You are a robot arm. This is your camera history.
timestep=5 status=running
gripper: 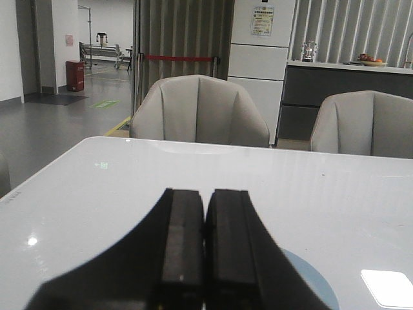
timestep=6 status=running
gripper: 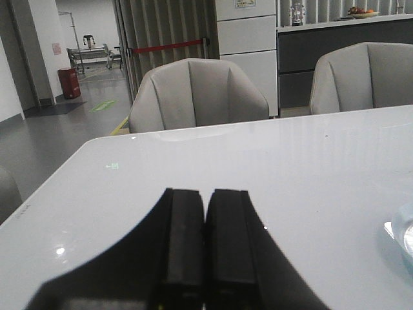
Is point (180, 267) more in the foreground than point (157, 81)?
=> yes
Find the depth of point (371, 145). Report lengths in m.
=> 0.653
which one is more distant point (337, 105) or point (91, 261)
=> point (337, 105)
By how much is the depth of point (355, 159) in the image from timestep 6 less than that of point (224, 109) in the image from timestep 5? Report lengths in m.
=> 0.568
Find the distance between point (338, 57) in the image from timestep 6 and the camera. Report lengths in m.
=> 1.065
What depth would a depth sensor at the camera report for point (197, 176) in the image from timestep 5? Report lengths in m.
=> 0.686
